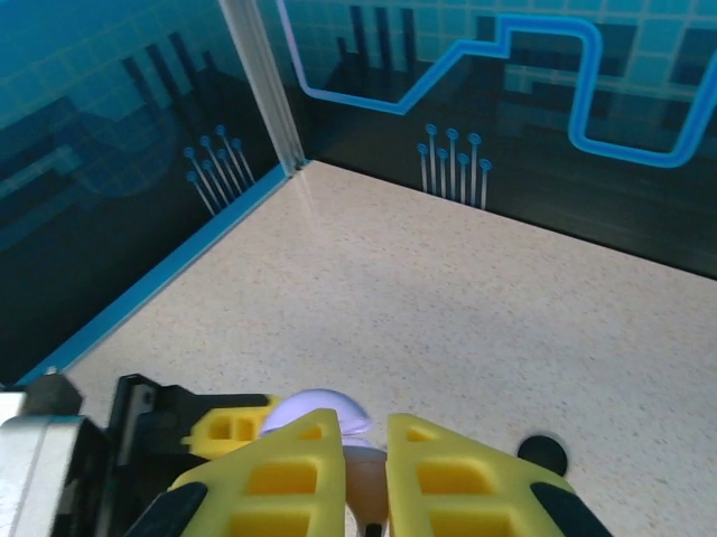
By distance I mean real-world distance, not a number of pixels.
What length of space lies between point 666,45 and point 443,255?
35.8 centimetres

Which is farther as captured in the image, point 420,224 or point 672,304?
point 420,224

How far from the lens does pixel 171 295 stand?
71.8cm

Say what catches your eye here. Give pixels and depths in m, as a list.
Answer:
- small pale earbud (368, 490): 0.081 m

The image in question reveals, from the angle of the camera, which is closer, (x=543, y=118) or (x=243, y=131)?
(x=543, y=118)

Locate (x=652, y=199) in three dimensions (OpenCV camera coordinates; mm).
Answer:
(364, -91, 540)

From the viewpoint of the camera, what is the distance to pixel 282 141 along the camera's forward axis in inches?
35.35

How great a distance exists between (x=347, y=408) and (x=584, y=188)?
0.538m

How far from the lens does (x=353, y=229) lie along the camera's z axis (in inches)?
29.33

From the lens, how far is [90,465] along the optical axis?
14.7 centimetres

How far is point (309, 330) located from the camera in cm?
61.9

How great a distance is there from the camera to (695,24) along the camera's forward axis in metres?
0.407

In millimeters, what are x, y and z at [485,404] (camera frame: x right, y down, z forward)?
(145, 152, 504)

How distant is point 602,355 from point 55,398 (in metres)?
0.542

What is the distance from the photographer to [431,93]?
0.634m

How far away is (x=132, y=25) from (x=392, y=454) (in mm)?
751

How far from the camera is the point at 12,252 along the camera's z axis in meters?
0.606

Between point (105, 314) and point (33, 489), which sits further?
point (105, 314)
